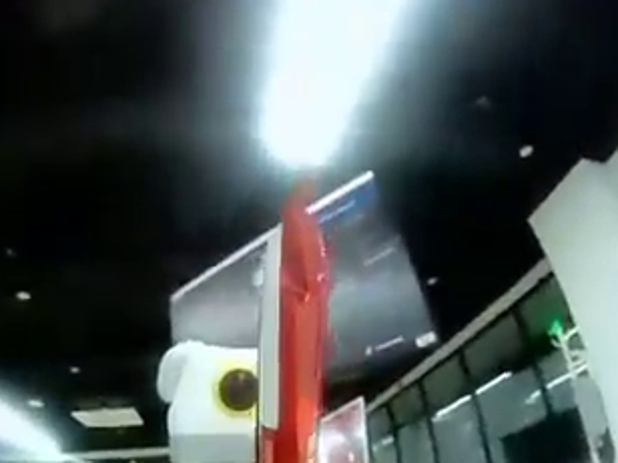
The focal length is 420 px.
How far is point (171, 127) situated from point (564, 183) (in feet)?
8.126

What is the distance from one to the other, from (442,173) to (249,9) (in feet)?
4.818

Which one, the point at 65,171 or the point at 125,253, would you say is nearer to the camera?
the point at 65,171

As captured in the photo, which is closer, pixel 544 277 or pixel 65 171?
pixel 65 171

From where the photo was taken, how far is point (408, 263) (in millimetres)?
689

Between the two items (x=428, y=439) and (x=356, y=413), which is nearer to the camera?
(x=356, y=413)

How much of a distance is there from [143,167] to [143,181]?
0.101m

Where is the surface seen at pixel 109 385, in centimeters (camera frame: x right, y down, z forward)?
(-207.5, 151.8, 382.0)

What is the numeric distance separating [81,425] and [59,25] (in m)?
4.856

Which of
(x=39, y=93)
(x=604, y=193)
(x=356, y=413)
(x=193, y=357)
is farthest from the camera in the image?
(x=604, y=193)

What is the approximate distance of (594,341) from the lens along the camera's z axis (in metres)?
2.158

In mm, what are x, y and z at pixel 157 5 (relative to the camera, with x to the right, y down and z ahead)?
(-619, -1039, 1593)

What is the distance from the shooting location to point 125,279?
2778mm

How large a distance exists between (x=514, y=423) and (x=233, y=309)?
3.618m

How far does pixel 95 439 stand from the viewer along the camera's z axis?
4.396m

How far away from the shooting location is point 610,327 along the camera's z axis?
2.063 meters

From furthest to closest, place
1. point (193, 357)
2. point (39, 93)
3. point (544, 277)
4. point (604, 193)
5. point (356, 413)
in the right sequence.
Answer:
point (544, 277) > point (604, 193) > point (39, 93) > point (356, 413) > point (193, 357)

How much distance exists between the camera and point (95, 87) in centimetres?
179.1

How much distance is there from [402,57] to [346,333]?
166.5cm

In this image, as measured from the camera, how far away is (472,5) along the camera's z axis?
174.0 centimetres

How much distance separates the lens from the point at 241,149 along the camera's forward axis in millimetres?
2226

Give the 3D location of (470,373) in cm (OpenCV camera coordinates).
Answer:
(173.3, 142.5, 407.3)

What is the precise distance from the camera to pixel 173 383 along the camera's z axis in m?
0.223
